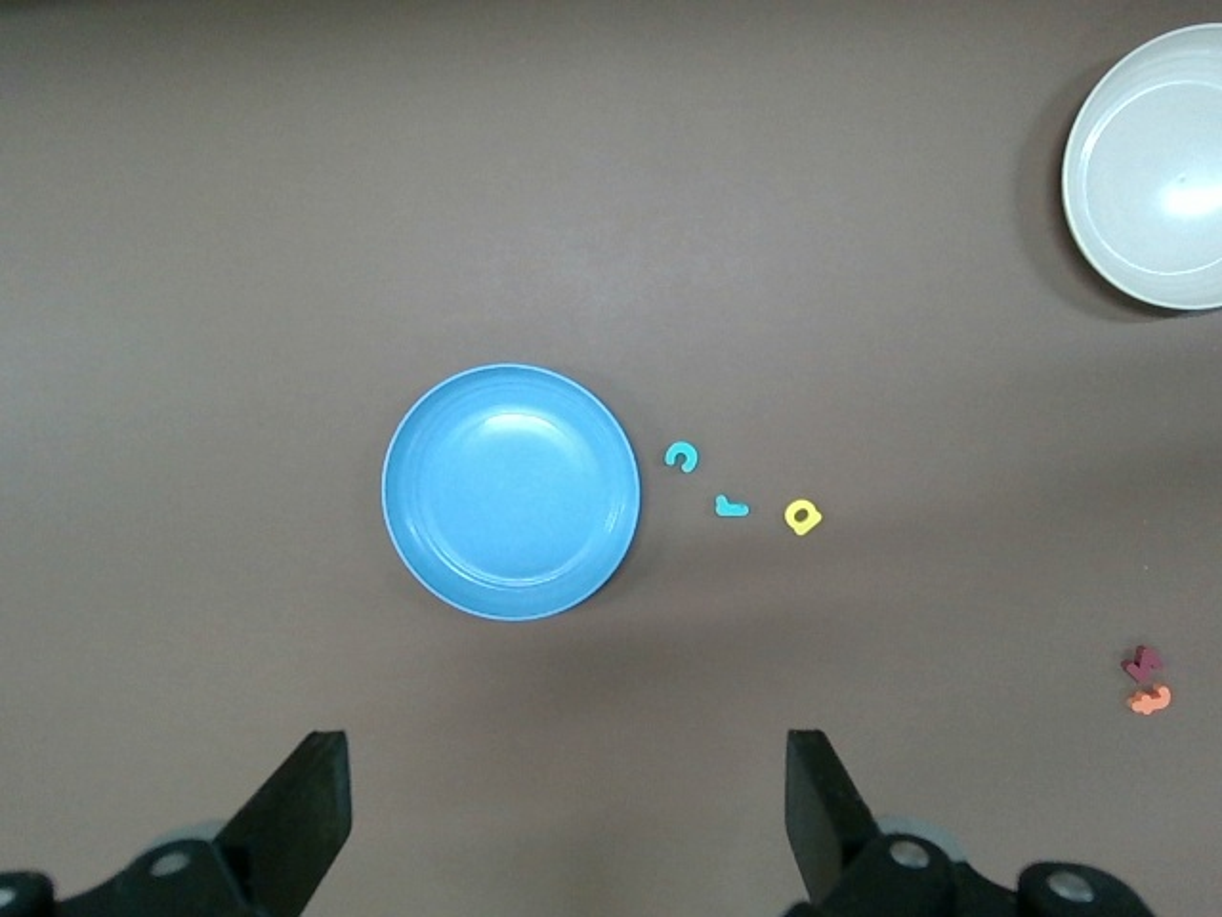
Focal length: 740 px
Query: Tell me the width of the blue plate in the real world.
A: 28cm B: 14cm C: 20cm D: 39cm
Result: C
